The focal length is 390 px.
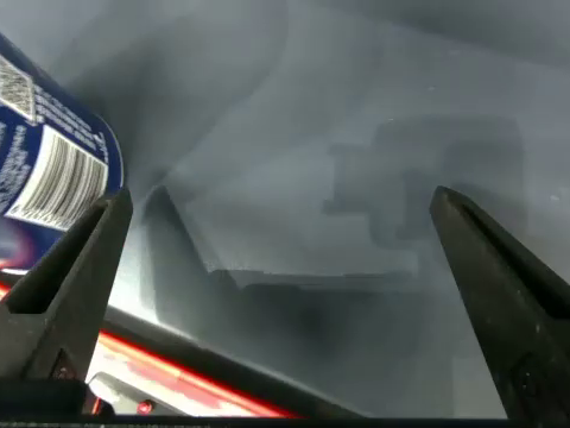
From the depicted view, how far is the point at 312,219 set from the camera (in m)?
0.144

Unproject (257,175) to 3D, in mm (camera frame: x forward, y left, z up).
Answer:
(148, 10, 14)

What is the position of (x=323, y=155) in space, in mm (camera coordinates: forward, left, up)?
(150, -14, 22)

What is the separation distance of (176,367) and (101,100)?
109 millimetres

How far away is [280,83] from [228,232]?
2.48 inches

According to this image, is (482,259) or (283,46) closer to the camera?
(482,259)

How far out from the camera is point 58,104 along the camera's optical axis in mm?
109

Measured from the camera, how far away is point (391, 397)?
0.427 feet

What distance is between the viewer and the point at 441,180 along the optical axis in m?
0.148

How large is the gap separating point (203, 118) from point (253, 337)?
8.5 cm

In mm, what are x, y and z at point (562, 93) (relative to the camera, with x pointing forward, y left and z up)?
(156, -102, 45)

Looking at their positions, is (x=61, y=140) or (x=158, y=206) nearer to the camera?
(x=61, y=140)

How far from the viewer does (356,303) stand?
0.137 m

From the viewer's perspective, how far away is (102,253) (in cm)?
10.2

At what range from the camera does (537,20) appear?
16.3 cm

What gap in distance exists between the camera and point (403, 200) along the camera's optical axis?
146mm

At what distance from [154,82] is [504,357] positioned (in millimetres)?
148

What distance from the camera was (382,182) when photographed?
148mm

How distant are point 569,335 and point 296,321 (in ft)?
0.250

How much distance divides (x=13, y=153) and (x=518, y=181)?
15.9cm

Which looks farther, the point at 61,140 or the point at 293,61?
the point at 293,61
